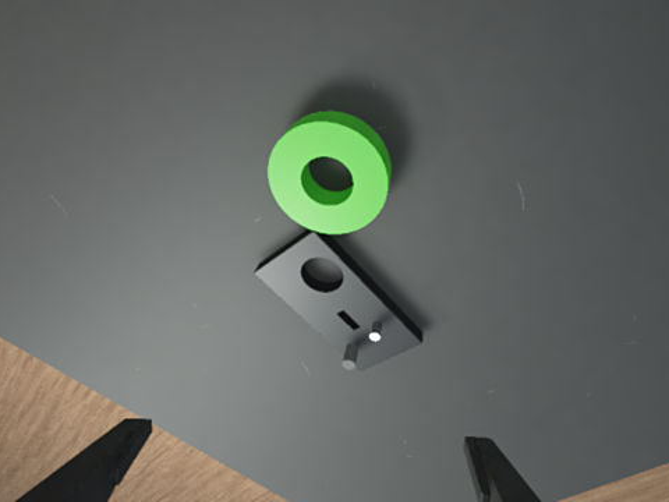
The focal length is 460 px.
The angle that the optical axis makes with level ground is 54 degrees.
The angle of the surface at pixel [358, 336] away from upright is 89 degrees.
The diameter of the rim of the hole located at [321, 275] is 3.1 cm.
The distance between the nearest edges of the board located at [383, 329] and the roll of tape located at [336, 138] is 0.6 cm.
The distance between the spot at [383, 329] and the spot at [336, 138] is 15.0 cm.
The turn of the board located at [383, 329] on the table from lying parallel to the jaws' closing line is 47 degrees.
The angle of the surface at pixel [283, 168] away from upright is 90 degrees.
